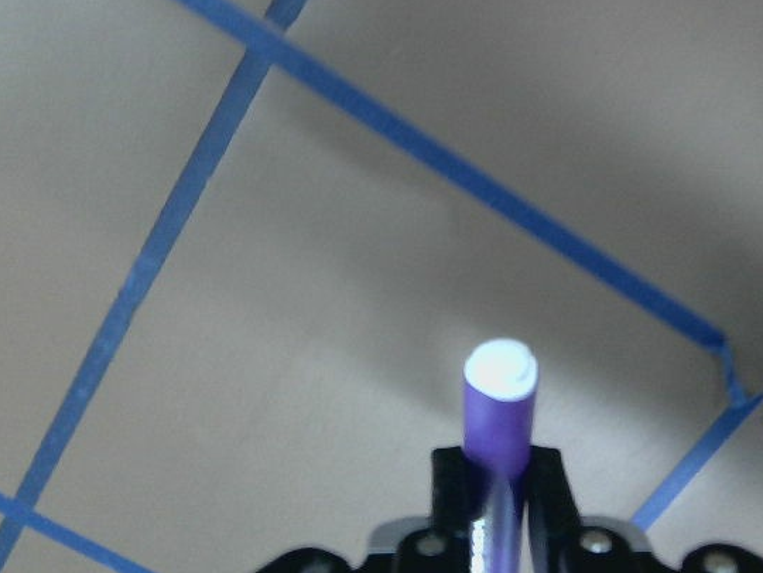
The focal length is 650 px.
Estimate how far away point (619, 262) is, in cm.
27.3
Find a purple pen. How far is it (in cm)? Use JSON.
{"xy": [499, 371], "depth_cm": 14.7}
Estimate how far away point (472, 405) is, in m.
0.150
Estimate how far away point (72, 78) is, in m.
0.260
